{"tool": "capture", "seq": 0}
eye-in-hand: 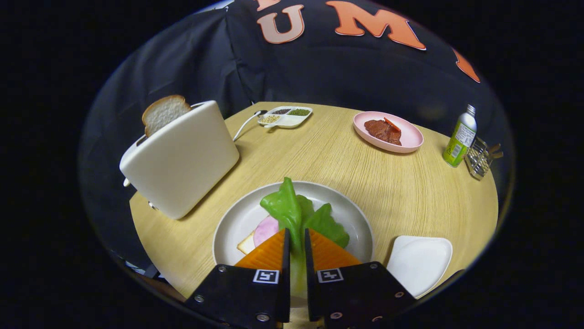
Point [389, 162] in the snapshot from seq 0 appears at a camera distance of 268 mm.
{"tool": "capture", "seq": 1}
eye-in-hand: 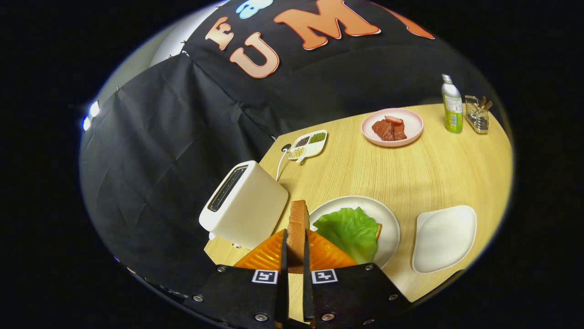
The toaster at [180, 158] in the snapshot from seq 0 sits 178 mm from the camera.
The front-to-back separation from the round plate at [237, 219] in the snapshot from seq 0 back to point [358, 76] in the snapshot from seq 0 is 272 mm.
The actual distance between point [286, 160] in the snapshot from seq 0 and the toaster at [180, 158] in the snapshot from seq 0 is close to 203 mm.
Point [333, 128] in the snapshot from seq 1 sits 593 mm from the camera.
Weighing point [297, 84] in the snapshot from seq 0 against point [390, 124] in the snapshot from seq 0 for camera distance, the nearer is point [390, 124] in the snapshot from seq 0.
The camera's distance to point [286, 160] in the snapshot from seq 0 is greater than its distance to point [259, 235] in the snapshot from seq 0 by 155 mm.
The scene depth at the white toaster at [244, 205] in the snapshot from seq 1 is 292 mm.
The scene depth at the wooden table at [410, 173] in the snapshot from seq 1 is 259 mm.
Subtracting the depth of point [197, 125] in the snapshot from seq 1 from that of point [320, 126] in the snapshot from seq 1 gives -105 mm.
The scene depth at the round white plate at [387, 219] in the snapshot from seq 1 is 212 mm.
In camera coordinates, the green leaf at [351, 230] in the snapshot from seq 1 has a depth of 223 mm.
